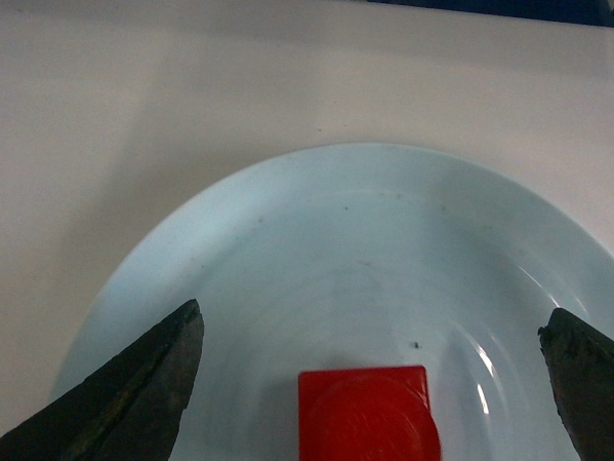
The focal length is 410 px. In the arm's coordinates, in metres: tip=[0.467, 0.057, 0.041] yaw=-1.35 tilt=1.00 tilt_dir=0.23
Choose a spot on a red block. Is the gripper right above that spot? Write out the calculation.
Red block: pixel (368, 413)
Going straight down, the gripper lands at: (365, 342)
Error right in the picture ≈ -0.003 m
Error up in the picture ≈ -0.023 m
Picture right, in the arm's axes = (cos(yaw), sin(yaw)) = (cos(-1.35), sin(-1.35)) = (0.219, -0.976)
Picture up, in the arm's axes = (-sin(yaw), cos(yaw)) = (0.976, 0.219)
Move = error right · picture right + error up · picture up = -0.003 · (0.219, -0.976) + (-0.023) · (0.976, 0.219) = (-0.023, -0.002) m
Goal = tip + move = (0.467, 0.057) + (-0.023, -0.002) = (0.444, 0.055) m
Length of the move = √((-0.023)² + (-0.002)²) = 0.023 m
Lined up (within 0.02 m)? 0.023 ≥ 0.02, so no
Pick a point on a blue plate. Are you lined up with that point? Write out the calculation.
Blue plate: pixel (359, 235)
Going straight down, the gripper lands at: (365, 342)
Error right in the picture ≈ -0.003 m
Error up in the picture ≈ 0.037 m
Picture right, in the arm's axes = (cos(yaw), sin(yaw)) = (cos(-1.35), sin(-1.35)) = (0.219, -0.976)
Picture up, in the arm's axes = (-sin(yaw), cos(yaw)) = (0.976, 0.219)
Move = error right · picture right + error up · picture up = -0.003 · (0.219, -0.976) + 0.037 · (0.976, 0.219) = (0.035, 0.011) m
Goal = tip + move = (0.467, 0.057) + (0.035, 0.011) = (0.502, 0.068) m
Length of the move = √(0.035² + 0.011²) = 0.037 m
Lined up (within 0.02 m)? 0.037 ≥ 0.02, so no
